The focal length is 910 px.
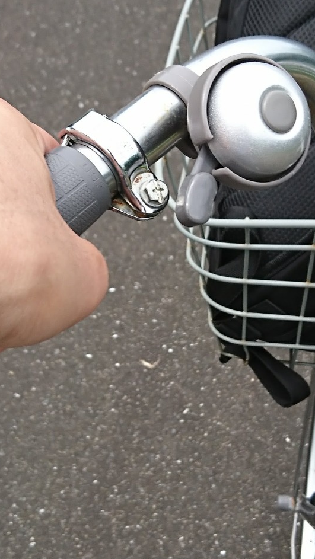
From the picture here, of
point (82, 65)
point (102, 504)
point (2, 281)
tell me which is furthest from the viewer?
point (82, 65)

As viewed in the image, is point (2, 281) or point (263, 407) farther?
point (263, 407)

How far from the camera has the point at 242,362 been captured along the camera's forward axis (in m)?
2.66

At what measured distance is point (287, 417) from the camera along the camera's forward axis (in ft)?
8.12

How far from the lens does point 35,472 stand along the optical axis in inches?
91.4

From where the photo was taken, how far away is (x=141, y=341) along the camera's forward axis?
2.64 metres

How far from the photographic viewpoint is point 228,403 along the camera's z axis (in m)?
2.51

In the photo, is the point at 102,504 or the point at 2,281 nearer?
the point at 2,281

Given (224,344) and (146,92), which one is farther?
(224,344)

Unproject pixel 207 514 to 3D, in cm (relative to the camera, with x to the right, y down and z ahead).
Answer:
(12, 58, 225)

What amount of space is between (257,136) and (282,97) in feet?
0.10

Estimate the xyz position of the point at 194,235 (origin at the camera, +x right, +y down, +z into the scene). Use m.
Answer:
(0.04, -0.05, 1.05)

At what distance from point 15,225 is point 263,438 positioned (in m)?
1.93

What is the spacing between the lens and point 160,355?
2.61 meters

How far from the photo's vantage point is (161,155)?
26.5 inches

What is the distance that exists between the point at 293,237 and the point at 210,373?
1.40 m

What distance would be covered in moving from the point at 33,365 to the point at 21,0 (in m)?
1.95

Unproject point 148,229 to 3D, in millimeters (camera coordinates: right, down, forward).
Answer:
(-29, -167, 3055)

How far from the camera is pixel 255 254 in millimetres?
1181

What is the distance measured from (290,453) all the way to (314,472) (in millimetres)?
419

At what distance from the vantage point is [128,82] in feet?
11.3

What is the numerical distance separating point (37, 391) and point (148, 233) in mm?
754

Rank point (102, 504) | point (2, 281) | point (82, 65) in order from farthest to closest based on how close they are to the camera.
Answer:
point (82, 65) → point (102, 504) → point (2, 281)
